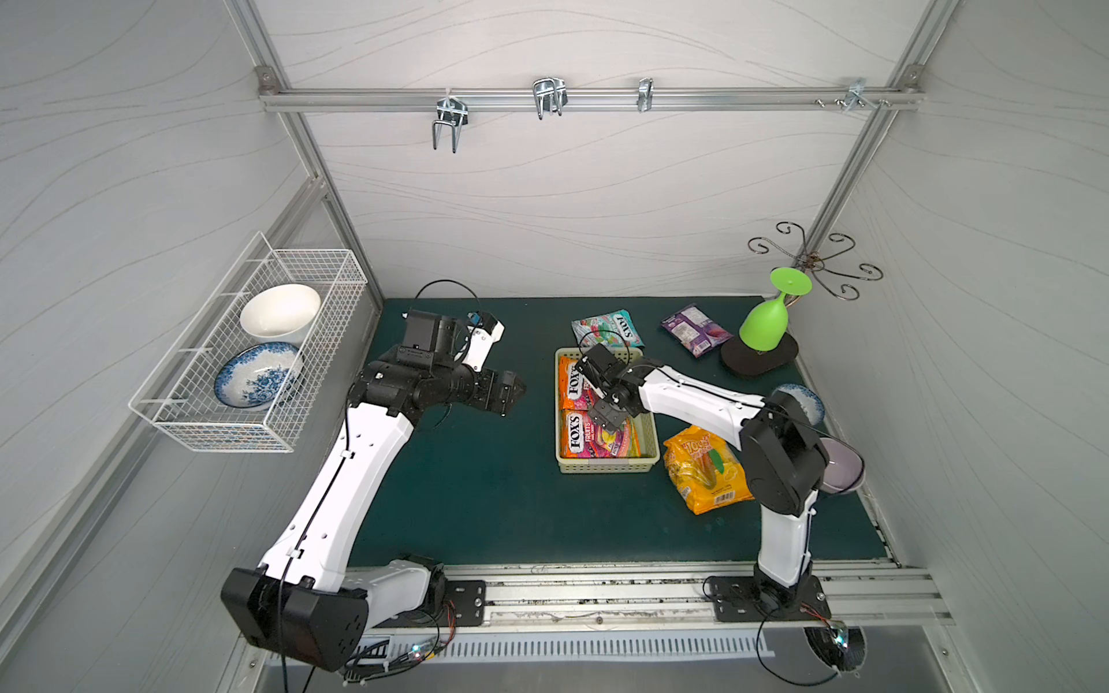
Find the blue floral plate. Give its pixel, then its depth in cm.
(255, 376), 66.1 cm
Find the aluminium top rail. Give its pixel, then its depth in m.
(272, 98), 0.785 m
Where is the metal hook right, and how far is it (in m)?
(856, 92), 0.793 m
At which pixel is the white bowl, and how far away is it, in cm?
(280, 311), 77.7 cm
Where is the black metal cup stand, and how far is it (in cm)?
(791, 240), 92.2 cm
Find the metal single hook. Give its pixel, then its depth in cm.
(644, 94), 80.7 cm
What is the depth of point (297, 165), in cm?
89.9
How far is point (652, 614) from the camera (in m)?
0.741
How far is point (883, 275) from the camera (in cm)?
83.4
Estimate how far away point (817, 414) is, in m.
0.967
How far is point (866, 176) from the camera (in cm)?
95.3
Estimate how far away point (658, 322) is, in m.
1.180
